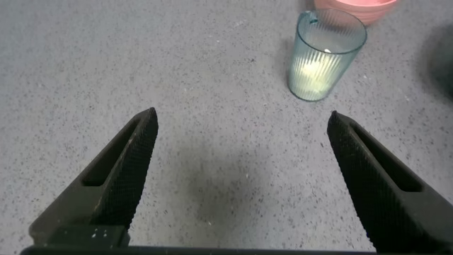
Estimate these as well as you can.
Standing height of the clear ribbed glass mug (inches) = 4.2
